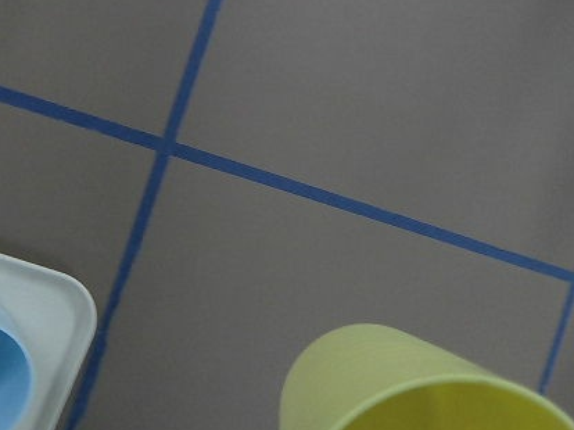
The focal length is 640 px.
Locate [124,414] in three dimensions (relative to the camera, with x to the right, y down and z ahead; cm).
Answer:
(-10.9, 13.2, 43.2)

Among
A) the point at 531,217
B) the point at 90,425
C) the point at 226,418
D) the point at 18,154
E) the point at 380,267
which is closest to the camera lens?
the point at 18,154

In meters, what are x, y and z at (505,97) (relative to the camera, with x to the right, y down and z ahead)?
(0.171, -0.092, 0.514)

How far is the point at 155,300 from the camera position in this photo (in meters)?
0.43

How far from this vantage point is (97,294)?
0.42m

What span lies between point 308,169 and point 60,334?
20.1 centimetres

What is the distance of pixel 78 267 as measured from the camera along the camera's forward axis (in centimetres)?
41.4

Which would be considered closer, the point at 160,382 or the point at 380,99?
the point at 160,382

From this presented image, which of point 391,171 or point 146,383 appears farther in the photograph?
point 391,171

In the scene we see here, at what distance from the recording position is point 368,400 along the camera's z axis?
18.5 centimetres

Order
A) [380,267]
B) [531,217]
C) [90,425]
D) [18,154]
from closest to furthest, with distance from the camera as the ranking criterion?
1. [18,154]
2. [90,425]
3. [380,267]
4. [531,217]

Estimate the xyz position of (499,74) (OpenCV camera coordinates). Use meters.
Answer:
(0.166, -0.110, 0.511)

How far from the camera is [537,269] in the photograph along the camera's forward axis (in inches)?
21.19

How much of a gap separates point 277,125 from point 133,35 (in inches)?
4.57

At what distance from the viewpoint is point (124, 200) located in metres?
0.42

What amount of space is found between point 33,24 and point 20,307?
0.18 meters

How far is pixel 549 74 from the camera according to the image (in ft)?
1.73

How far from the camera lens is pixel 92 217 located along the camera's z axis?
41.4cm

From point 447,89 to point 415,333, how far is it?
7.37 inches

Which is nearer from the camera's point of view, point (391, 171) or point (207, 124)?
point (207, 124)

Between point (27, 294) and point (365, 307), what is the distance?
0.24m

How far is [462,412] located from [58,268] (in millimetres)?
274

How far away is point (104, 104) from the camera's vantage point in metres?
0.41
